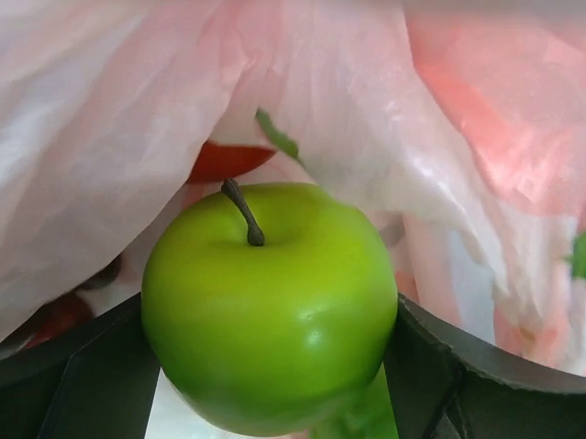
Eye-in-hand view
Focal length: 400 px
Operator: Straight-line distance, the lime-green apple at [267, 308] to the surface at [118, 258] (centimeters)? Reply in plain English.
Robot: distance from the lime-green apple at [267, 308] to the surface at [118, 258] is roughly 8.3 cm
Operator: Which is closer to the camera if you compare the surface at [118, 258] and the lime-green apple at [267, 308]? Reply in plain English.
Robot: Of the surface at [118, 258] and the lime-green apple at [267, 308], the lower depth value goes to the lime-green apple at [267, 308].
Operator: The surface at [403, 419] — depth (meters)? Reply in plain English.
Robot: The camera is separated from the surface at [403, 419] by 0.115 m.
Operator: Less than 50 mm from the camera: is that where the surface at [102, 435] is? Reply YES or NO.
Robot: NO
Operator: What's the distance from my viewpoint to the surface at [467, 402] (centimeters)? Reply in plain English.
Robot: Measured from the camera, the surface at [467, 402] is 7.4 cm away.
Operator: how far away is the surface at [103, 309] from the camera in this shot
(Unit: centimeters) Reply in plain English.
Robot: The depth of the surface at [103, 309] is 15.9 cm.
